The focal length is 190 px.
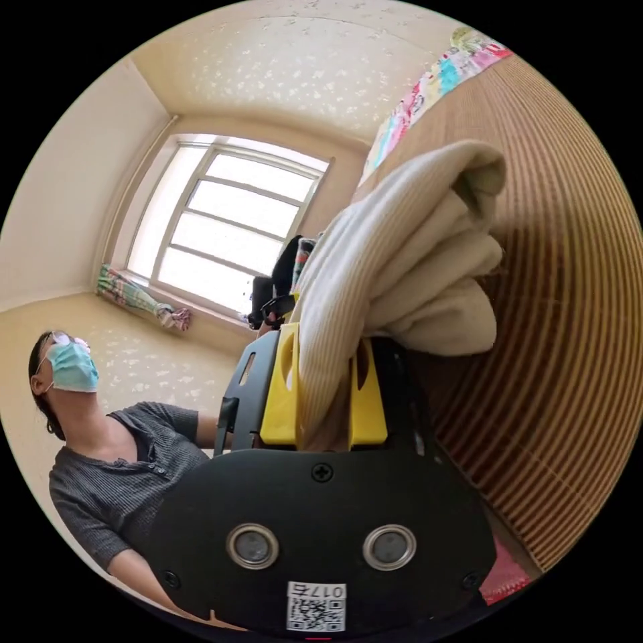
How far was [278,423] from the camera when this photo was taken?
64mm

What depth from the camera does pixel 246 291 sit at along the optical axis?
1606mm

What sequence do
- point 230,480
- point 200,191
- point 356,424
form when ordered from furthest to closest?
1. point 200,191
2. point 356,424
3. point 230,480

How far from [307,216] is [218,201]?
3.071 ft

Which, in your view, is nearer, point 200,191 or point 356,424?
point 356,424

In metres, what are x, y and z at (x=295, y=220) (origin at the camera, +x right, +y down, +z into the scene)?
(-0.225, -0.961, 1.477)

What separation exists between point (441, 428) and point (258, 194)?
6.654 ft

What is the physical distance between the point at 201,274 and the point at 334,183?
1503mm

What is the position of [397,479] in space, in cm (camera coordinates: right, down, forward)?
(2.2, 4.3, 4.1)

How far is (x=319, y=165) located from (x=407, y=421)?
2039mm

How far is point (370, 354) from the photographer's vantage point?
3.56 inches

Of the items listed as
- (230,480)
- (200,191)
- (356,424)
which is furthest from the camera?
(200,191)

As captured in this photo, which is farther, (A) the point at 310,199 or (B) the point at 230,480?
(A) the point at 310,199

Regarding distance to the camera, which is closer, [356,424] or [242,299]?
[356,424]

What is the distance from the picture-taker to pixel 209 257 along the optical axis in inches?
59.90

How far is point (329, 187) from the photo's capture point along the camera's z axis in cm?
139.9

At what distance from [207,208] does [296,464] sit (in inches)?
86.50

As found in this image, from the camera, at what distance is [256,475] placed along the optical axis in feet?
0.140

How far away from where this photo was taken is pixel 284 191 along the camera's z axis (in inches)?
58.43

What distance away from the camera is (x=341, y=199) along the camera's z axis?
1.418m

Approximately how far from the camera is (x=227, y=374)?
1.340m

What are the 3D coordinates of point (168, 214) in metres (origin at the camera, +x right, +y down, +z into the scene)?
(-1.703, -1.282, 1.437)

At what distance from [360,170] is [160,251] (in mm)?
2182
